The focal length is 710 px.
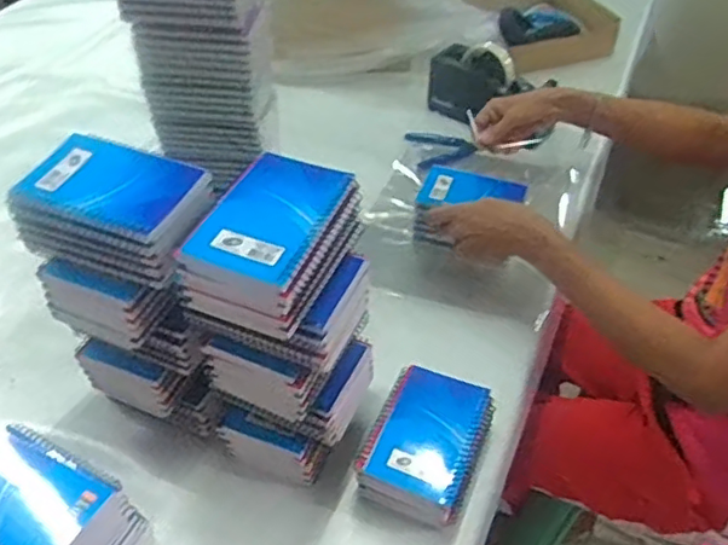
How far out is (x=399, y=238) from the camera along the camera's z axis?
966 mm

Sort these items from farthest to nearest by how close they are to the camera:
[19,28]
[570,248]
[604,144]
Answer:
[19,28], [604,144], [570,248]

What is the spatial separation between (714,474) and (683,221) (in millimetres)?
1987

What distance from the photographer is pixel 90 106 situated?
1216 mm

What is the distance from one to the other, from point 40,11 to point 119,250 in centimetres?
109.9

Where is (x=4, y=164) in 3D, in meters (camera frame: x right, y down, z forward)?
(-0.562, -0.168, 1.108)

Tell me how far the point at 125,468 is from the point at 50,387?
0.135 metres

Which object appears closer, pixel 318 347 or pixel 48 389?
pixel 318 347

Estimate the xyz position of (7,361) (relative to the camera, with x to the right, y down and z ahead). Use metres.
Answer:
(-0.392, 0.099, 0.784)

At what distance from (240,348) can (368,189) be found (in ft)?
1.759

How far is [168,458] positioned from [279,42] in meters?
0.732

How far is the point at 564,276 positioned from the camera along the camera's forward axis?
74.8cm

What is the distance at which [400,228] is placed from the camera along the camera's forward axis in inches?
37.53

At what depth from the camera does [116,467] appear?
708 mm

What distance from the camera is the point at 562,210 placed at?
1.091 meters

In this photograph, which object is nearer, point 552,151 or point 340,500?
point 340,500

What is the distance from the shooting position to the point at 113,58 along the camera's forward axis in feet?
4.226

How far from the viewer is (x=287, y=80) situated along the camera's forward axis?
1.205 m

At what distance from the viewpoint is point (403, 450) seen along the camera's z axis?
639 mm

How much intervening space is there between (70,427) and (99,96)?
0.704 m

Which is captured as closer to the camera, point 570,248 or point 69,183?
point 69,183

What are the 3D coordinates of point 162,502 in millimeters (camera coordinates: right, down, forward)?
(-191, 218, 673)

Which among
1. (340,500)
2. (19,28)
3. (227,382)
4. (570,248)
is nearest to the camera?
(227,382)
